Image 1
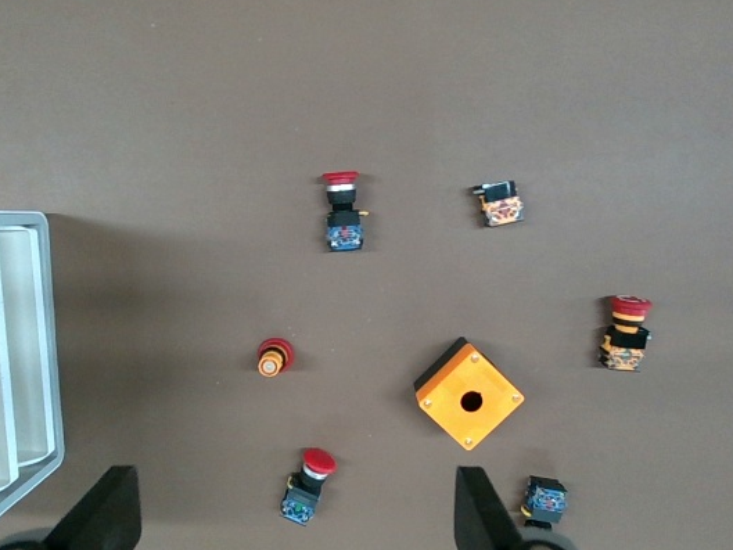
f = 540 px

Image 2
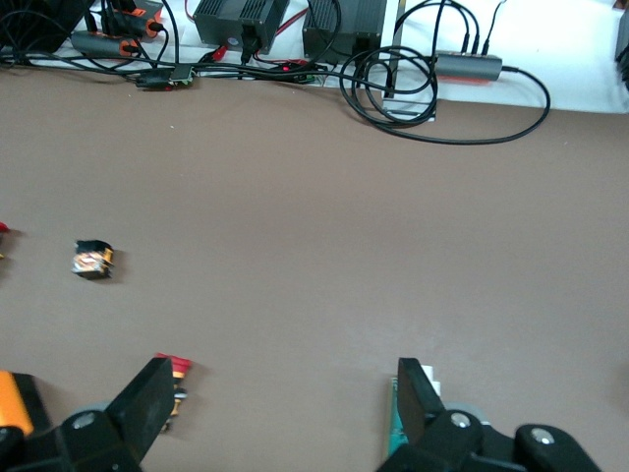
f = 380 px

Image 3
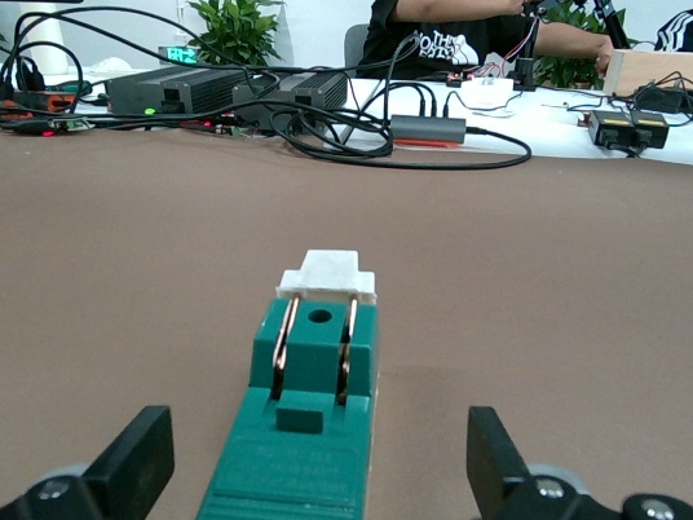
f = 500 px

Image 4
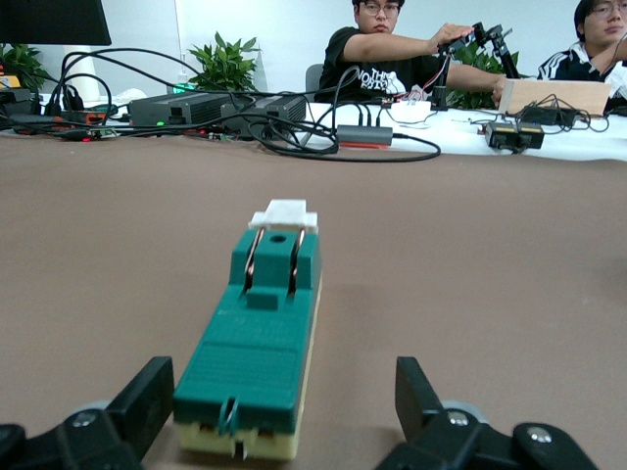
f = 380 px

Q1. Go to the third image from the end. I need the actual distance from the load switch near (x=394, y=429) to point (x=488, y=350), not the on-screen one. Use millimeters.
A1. Around 140 mm.

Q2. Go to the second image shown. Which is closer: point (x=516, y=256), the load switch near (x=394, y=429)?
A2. The load switch near (x=394, y=429).

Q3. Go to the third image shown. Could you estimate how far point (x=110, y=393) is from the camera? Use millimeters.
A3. Around 215 mm.

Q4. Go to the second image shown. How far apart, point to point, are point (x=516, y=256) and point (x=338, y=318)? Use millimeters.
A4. Around 228 mm.

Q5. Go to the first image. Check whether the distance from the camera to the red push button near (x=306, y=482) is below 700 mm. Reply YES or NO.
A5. YES.

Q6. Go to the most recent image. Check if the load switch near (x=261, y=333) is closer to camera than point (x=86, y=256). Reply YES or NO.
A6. YES.

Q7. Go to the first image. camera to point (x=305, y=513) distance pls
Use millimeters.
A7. Around 568 mm.

